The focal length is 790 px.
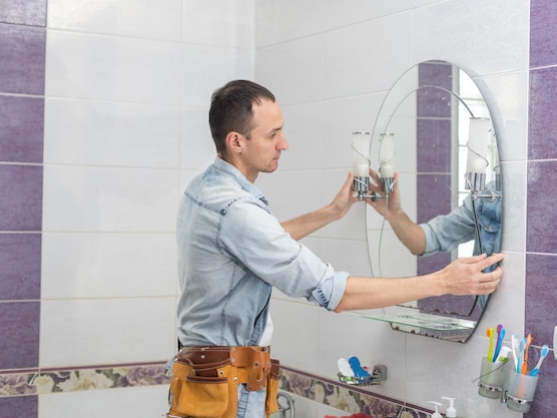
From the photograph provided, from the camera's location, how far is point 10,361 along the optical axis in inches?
115

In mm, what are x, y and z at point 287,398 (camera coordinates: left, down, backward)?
(-32, 715, -2998)

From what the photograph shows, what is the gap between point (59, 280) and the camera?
2986 millimetres

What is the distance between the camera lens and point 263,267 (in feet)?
6.73

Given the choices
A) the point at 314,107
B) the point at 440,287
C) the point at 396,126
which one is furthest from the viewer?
the point at 314,107

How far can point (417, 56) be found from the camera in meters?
2.48

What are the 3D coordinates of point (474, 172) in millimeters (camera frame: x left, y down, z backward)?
(-543, -100, -2206)

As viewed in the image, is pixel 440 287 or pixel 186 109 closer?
pixel 440 287

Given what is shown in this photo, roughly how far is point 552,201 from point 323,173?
3.41 feet

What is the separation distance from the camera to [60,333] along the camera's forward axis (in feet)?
9.80

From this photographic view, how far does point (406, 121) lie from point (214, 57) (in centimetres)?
110

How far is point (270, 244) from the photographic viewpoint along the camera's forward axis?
6.67 feet

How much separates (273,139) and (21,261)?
1207mm

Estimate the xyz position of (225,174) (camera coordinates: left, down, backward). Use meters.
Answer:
(0.15, -0.10, -2.23)

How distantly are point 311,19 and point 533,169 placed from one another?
121cm

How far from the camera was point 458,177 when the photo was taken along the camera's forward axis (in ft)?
7.48

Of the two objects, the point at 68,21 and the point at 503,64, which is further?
the point at 68,21

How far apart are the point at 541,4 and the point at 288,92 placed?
1249mm

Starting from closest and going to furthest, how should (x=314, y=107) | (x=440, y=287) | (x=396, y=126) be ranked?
(x=440, y=287)
(x=396, y=126)
(x=314, y=107)

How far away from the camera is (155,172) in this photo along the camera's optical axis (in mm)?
3156

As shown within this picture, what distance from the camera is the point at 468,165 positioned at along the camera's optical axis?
2231 mm

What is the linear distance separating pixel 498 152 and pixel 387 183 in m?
0.45

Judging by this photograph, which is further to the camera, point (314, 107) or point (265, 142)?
point (314, 107)
